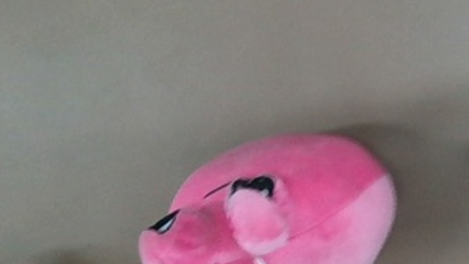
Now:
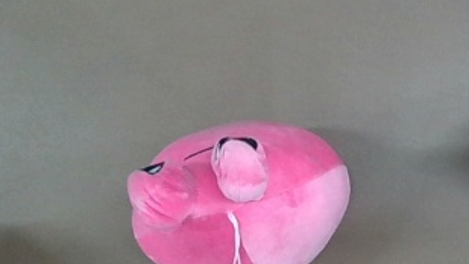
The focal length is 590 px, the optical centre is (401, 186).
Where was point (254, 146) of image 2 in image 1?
[269, 189]
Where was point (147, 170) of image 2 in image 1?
[158, 227]
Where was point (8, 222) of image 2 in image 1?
[63, 245]
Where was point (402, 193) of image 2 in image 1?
[457, 190]
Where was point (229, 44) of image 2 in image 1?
[250, 41]
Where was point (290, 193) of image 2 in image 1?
[321, 227]
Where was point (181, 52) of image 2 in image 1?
[200, 55]
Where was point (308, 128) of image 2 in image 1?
[346, 126]
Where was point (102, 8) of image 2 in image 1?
[113, 15]
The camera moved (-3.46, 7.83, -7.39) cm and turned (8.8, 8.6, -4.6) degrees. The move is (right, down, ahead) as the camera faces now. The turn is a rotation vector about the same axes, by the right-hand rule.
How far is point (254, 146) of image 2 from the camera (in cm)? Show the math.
Same point in image 1: (269, 189)
Lens distortion: small
With the camera's turn undone = (269, 189) rotated by (-8.8, -8.6, 4.6) degrees = (166, 268)
Shift in y = 268 - 146 = 122 px
Pixels from centre = 268 - 186 = 82 px
Depth = (focal length * move down - pixels from centre * move ahead) / shift = (590 * 7.83 - 82 * (-7.39)) / 122 = (4619.7 - (-605.98)) / 122 = 5225.68 / 122 = 42.8 cm
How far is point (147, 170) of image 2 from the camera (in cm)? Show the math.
Same point in image 1: (158, 227)
Lens distortion: small
With the camera's turn undone = (158, 227) rotated by (-8.8, -8.6, 4.6) degrees = (33, 301)
Shift in y = 301 - 170 = 131 px
Pixels from centre = 301 - 186 = 115 px
Depth = (focal length * move down - pixels from centre * move ahead) / shift = (590 * 7.83 - 115 * (-7.39)) / 131 = (4619.7 - (-849.85)) / 131 = 5469.55 / 131 = 41.8 cm
